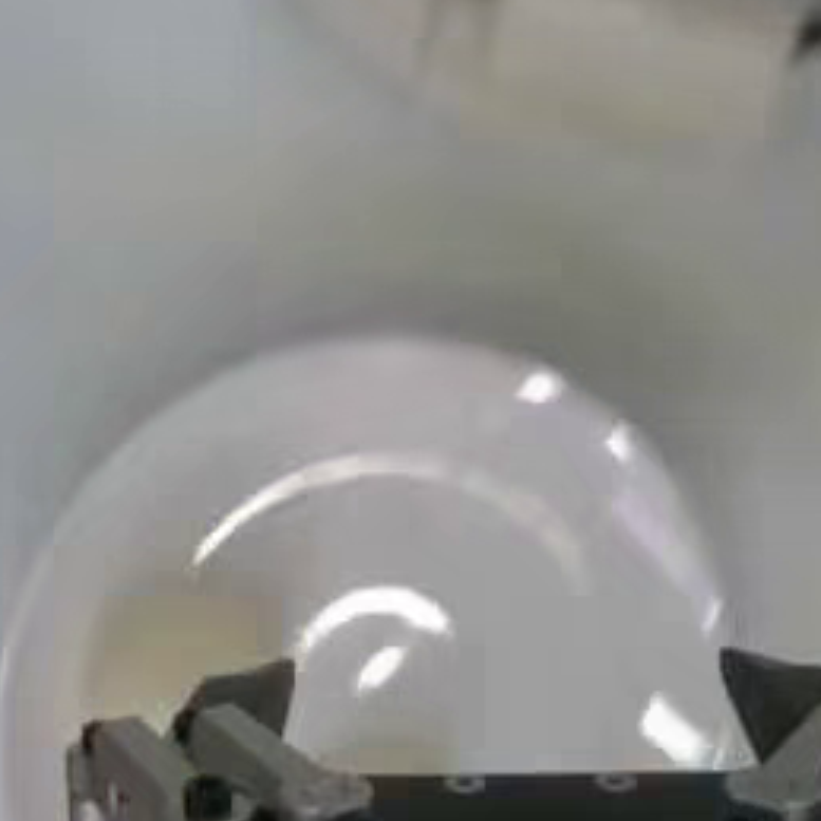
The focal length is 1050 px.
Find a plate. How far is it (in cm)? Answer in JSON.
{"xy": [385, 515], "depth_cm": 45.1}
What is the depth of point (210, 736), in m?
0.17
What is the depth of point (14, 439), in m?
0.42
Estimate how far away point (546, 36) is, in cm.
26.4
